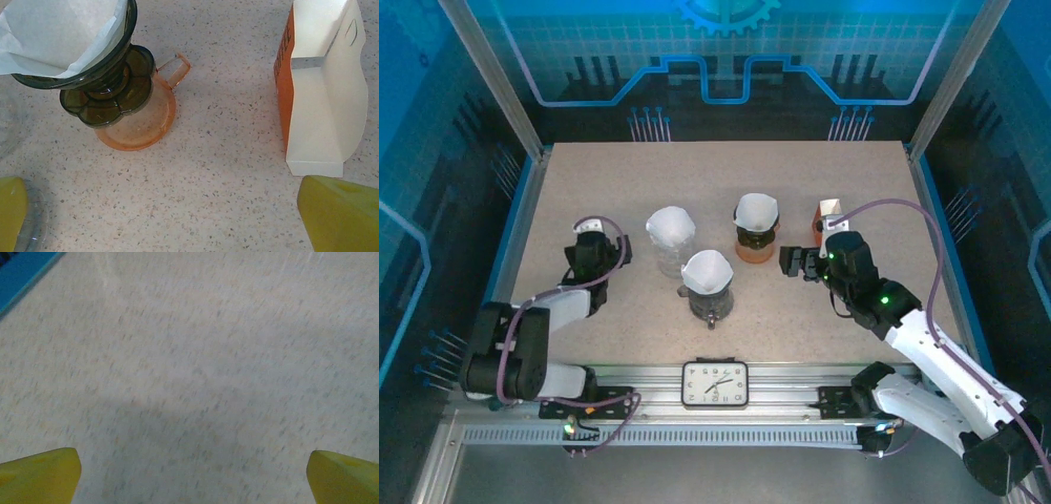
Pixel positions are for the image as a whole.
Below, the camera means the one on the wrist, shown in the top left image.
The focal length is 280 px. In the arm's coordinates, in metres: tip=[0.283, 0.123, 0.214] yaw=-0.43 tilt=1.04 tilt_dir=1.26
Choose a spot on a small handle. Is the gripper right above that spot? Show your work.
Small handle: pixel (183, 70)
Going straight down, the gripper lands at: (202, 237)
Error right in the image ≈ -0.003 m
Error up in the image ≈ 0.165 m
Image right, in the arm's axes = (cos(yaw), sin(yaw)) = (cos(-0.43), sin(-0.43)) = (0.909, -0.417)
Image up, in the arm's axes = (-sin(yaw), cos(yaw)) = (0.417, 0.909)
Move = error right × image right + error up × image up = -0.003 × (0.909, -0.417) + 0.165 × (0.417, 0.909) = (0.066, 0.151) m
Target = tip + move = (0.283, 0.123) + (0.066, 0.151) = (0.349, 0.274) m
Distance to move = √(0.066² + 0.151²) = 0.165 m
Lined up (within 0.02 m)? 0.165 ≥ 0.02, so no
